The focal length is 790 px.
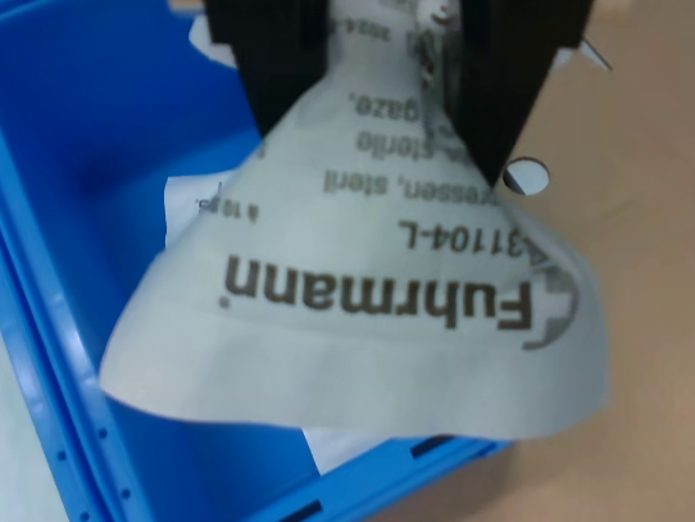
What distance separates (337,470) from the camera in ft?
0.983

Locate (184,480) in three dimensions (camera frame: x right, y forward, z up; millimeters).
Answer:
(-63, 307, -84)

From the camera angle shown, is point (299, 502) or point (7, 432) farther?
point (7, 432)

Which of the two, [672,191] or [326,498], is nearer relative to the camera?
[326,498]

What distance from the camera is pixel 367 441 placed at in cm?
35.2

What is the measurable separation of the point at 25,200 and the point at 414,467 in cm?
17.2

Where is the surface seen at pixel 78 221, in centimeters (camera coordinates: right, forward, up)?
(-12.1, 36.0, 1.8)

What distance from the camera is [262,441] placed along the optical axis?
363mm

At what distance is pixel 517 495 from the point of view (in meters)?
0.345

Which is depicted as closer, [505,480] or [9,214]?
[9,214]

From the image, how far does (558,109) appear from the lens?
1.462 ft

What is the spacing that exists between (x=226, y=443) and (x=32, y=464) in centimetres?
8.4

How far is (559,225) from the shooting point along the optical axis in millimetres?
409

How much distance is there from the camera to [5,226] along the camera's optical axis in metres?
0.280

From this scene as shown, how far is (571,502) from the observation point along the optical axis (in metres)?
0.342

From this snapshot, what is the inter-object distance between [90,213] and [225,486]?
0.493 feet

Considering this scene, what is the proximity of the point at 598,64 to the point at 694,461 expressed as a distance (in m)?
0.230

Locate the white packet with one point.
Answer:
(366, 312)
